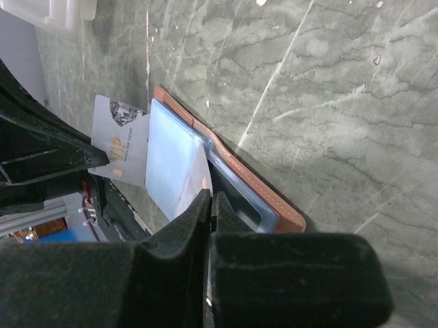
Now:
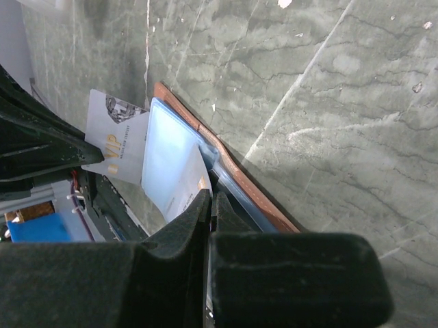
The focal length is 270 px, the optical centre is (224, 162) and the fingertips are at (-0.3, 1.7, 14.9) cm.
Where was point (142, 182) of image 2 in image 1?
[145, 183]
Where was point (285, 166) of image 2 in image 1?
[273, 149]
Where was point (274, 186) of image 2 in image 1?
[265, 170]
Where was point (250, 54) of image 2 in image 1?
[236, 50]
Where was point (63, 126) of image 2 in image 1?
[70, 131]
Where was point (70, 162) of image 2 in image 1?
[77, 165]
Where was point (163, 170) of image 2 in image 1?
[165, 170]
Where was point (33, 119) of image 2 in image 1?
[43, 125]
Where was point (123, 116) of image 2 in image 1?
[126, 119]
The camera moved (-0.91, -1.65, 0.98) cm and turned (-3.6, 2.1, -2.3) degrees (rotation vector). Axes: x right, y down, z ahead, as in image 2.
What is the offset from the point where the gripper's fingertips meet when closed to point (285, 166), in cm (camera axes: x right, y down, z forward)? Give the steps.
In image 1: (273, 149)
Lens distortion: small
With the camera's turn undone = (273, 149) rotated by (3.6, -2.1, 2.3) degrees = (264, 134)
Disparity in y = 134 - 166 = -32 px
Pixels from centre = 134 - 162 = -28 px
Depth = (focal length * move down - pixels from centre * move ahead) / disparity = (270 * (-1.65) - (-28) * 0.98) / (-32) = (-445.5 - (-27.44)) / (-32) = -418.06 / (-32) = 13.1 cm
Right of the camera = (x - centre x) * depth / focal length = (285 - 224) * 13.1 / 270 = 3.0 cm
Down from the camera = (y - centre y) * depth / focal length = (166 - 162) * 13.1 / 270 = 0.2 cm
Offset = (right, down, depth) - fingertips = (3.0, 0.2, 13.1) - (-0.3, 1.7, 14.9) = (3.3, -1.5, -1.8) cm
Between the fingers? no
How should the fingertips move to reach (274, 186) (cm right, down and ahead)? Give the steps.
In image 1: (265, 170)
Lens distortion: small
With the camera's turn undone = (265, 170) rotated by (3.6, -2.1, 2.3) degrees = (255, 154)
Disparity in y = 154 - 186 = -32 px
Pixels from centre = 154 - 162 = -8 px
Depth = (focal length * move down - pixels from centre * move ahead) / disparity = (270 * (-1.65) - (-8) * 0.98) / (-32) = (-445.5 - (-7.84)) / (-32) = -437.66 / (-32) = 13.7 cm
Right of the camera = (x - centre x) * depth / focal length = (274 - 224) * 13.7 / 270 = 2.5 cm
Down from the camera = (y - centre y) * depth / focal length = (186 - 162) * 13.7 / 270 = 1.2 cm
Offset = (right, down, depth) - fingertips = (2.5, 1.2, 13.7) - (-0.3, 1.7, 14.9) = (2.8, -0.5, -1.2) cm
Between the fingers? maybe
